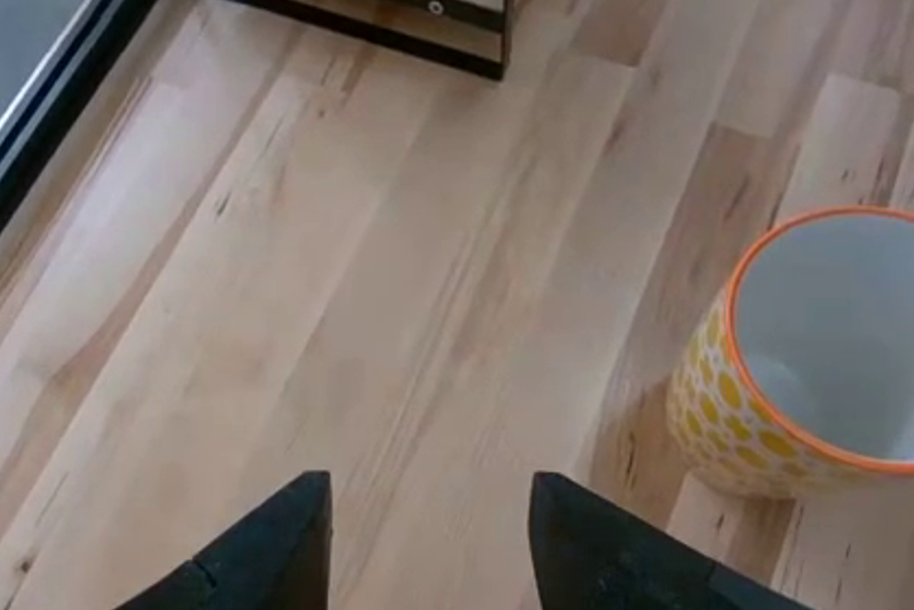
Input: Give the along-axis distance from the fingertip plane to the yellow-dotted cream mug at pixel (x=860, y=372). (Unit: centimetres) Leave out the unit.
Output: 15.9
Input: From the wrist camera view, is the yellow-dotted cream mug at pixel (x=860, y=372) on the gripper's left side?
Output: no
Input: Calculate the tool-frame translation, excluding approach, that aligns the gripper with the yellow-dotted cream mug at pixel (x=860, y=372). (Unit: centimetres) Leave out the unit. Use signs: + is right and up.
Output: [17.5, -3.3]
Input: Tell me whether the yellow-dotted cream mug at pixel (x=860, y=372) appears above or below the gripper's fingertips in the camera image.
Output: above
